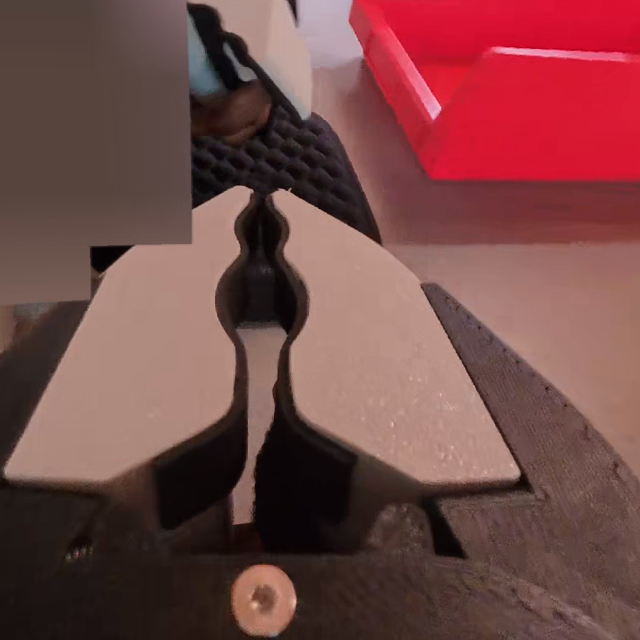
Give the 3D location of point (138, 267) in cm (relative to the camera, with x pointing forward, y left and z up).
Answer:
(9.5, 3.4, 1.0)

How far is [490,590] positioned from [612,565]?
16mm

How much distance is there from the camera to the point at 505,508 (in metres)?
0.069

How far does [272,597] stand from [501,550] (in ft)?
0.083

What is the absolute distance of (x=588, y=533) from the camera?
68mm

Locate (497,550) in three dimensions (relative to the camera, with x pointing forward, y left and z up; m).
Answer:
(0.065, -0.018, -0.023)

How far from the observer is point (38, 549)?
59mm

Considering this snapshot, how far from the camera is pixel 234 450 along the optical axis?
0.078 m

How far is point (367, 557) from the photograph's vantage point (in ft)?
0.194

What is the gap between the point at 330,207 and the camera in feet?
1.005

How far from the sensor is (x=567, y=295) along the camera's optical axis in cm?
32.7

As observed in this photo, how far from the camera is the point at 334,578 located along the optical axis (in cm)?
5.7

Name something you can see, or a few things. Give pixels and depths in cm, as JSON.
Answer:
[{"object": "brown table", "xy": [595, 316], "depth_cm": 32.1}, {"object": "empty red bin", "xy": [595, 114], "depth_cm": 34.0}]
